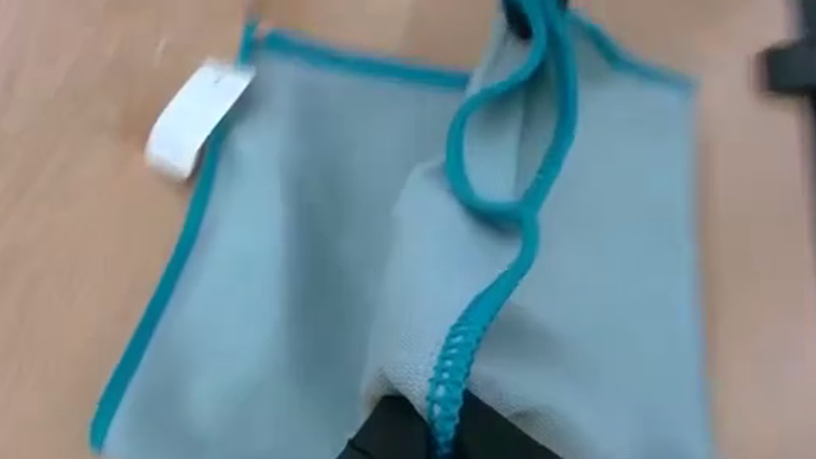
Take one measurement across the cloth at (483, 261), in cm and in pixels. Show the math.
Real span ≈ 20.4 cm
Opposite edges: (168, 263), (696, 261)
Span in the image = √((696 - 168)² + (263 - 261)²) = 528 px
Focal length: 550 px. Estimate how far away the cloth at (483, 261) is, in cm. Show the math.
Distance from the camera = focal length × real span / span in the image = 550 × 20.4 / 528 = 21.2 cm
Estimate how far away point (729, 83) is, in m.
0.253
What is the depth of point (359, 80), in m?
0.243
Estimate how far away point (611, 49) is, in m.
0.251
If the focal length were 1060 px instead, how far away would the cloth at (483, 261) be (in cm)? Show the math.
Distance from the camera = focal length × real span / span in the image = 1060 × 20.4 / 528 = 41.0 cm
